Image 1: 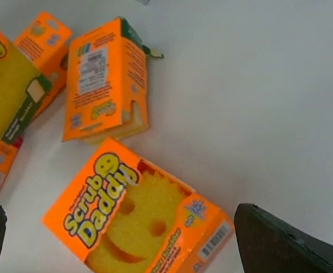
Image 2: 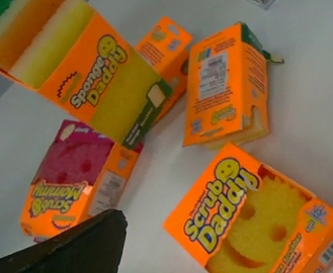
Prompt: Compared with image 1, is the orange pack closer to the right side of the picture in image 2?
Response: Yes

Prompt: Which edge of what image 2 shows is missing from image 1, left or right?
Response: Left

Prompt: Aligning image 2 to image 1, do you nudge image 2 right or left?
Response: Left

